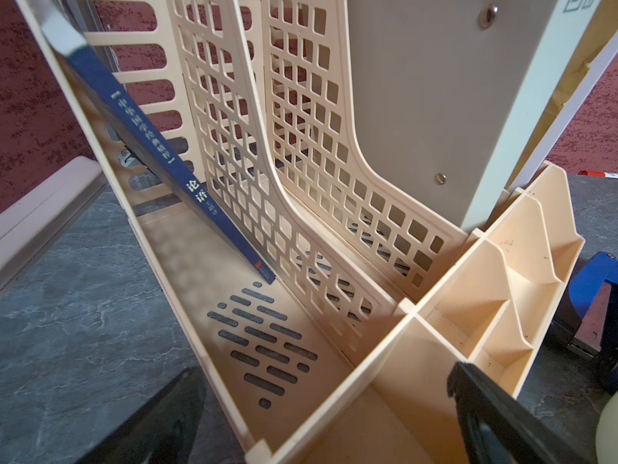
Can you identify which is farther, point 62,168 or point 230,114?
point 62,168

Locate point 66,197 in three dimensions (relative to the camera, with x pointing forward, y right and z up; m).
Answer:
(0.285, -0.246, 0.033)

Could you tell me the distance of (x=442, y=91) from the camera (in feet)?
0.479

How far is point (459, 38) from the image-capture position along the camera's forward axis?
0.415ft

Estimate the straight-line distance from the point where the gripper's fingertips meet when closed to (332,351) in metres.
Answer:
0.106

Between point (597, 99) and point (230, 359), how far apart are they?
61.0 cm

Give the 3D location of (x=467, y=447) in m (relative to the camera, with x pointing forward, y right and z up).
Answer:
(0.085, 0.054, -0.069)

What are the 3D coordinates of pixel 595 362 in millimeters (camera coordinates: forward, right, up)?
(197, 237, -101)

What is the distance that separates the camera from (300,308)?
0.715 feet

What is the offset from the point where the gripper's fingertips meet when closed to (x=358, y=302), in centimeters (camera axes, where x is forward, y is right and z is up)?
(5.4, 2.1, 1.1)

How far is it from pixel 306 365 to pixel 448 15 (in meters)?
0.216

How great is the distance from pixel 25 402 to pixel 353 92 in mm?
291

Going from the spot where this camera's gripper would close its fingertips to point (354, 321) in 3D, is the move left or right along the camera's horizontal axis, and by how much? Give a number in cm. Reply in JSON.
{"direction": "right", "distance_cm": 2.2}

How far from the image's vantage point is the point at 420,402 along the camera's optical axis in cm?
14.1

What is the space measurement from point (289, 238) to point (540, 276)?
0.217 metres

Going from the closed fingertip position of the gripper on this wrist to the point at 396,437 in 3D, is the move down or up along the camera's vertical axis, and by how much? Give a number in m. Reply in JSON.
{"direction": "down", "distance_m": 0.069}

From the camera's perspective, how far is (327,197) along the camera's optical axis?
0.271 meters

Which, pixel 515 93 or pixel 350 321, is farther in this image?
pixel 350 321

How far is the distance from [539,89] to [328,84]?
147mm

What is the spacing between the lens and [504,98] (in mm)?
120

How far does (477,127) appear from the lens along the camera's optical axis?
0.452 feet

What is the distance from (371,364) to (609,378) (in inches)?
8.50

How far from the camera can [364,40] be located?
17.9cm

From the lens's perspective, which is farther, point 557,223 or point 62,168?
point 62,168

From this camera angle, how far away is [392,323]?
0.130 m

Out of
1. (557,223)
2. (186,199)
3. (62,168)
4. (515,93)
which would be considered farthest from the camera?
(62,168)

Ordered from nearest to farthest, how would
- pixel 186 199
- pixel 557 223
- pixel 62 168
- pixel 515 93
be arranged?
pixel 515 93, pixel 186 199, pixel 557 223, pixel 62 168
